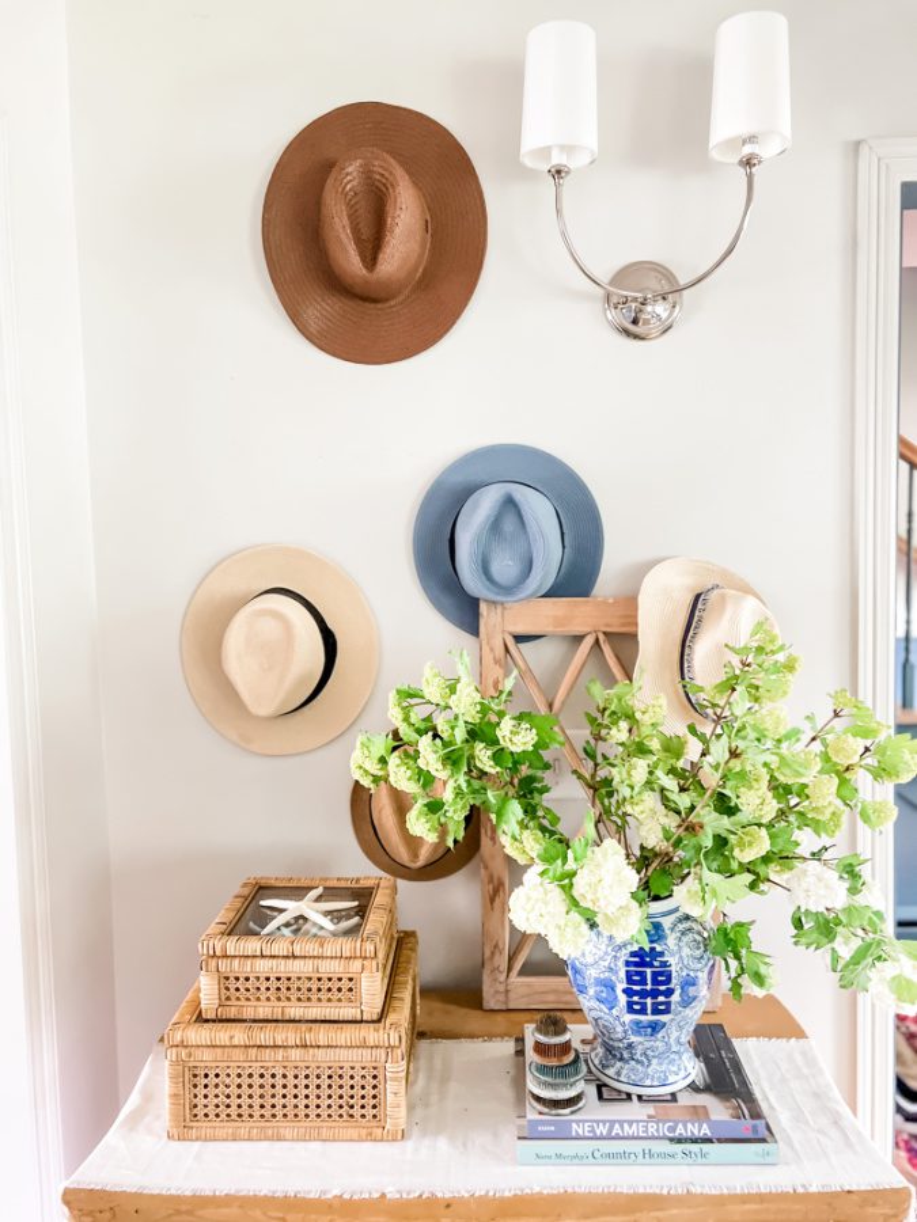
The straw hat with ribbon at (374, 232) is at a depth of 1.94 meters.
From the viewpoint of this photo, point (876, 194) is 2.00 meters away.
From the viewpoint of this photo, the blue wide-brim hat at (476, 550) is 1.95 meters away.
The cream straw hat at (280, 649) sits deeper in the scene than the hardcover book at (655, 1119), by 0.32 meters.
